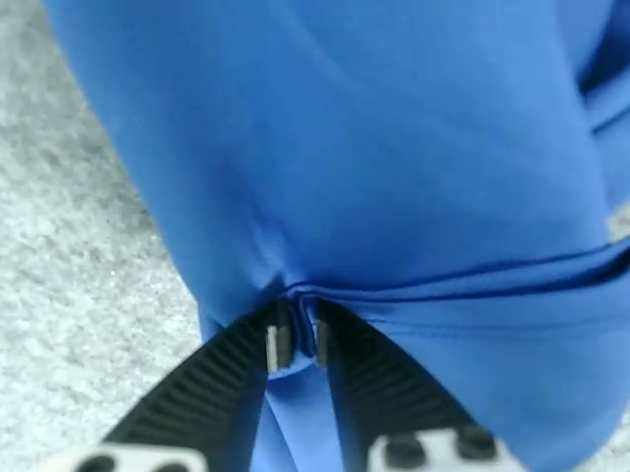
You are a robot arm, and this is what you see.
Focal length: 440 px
real distance point (67, 386) to point (120, 125):
89 mm
depth reading for point (67, 386):
138 mm
point (250, 321) depth value:
117 mm
point (120, 125) camera distance:
97 mm
relative depth point (308, 248) wrt point (135, 110):
28 mm
nearer the camera, point (257, 315) or point (240, 406):
Point (240, 406)
point (240, 406) ↔ point (135, 110) distance:
66 mm
point (257, 315) ↔ point (308, 248) distance:
23 mm
